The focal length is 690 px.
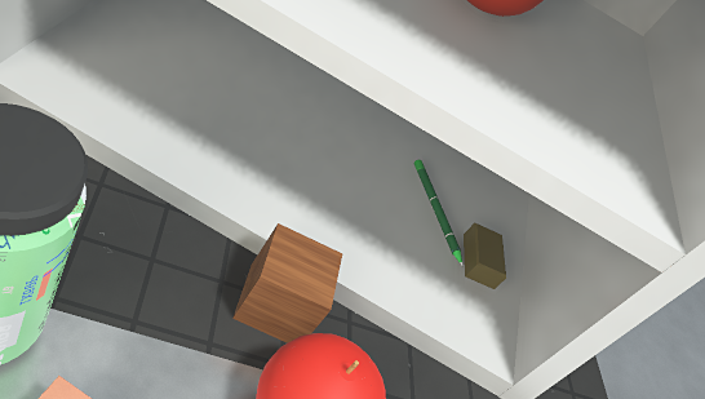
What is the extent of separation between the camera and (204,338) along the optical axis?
0.418m

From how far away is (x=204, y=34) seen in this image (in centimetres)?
58.9

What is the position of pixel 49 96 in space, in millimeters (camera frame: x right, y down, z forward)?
(-210, -71, 459)

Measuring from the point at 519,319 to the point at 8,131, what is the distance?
392 mm

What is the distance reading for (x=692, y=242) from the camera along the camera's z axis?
392 mm

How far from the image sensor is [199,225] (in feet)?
1.549

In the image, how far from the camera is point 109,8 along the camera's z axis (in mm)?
550

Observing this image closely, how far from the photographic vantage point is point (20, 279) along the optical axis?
29.2cm

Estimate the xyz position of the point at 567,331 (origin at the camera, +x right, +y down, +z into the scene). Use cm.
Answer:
(14.0, 8.5, 46.4)

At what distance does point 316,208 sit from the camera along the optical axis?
513 mm

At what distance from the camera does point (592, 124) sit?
0.448 meters

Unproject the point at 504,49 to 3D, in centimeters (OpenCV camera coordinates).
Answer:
(10.1, -10.1, 46.3)

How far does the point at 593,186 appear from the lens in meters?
0.395

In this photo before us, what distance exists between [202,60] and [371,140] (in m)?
0.161
